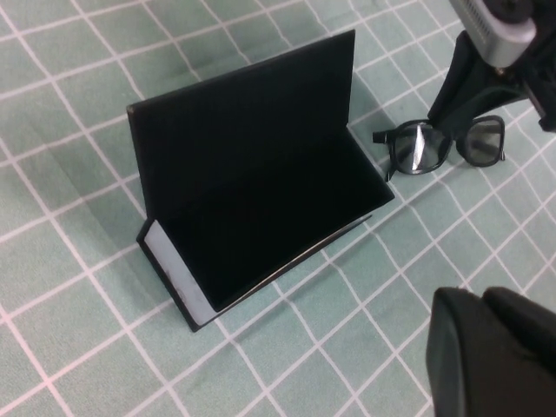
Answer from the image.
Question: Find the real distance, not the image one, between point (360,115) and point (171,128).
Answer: I get 21.3 centimeters.

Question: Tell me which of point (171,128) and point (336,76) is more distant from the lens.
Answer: Point (336,76) is the more distant one.

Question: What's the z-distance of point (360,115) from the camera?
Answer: Around 42.9 centimeters.

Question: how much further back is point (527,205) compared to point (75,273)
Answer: Looks like 16.7 centimeters.

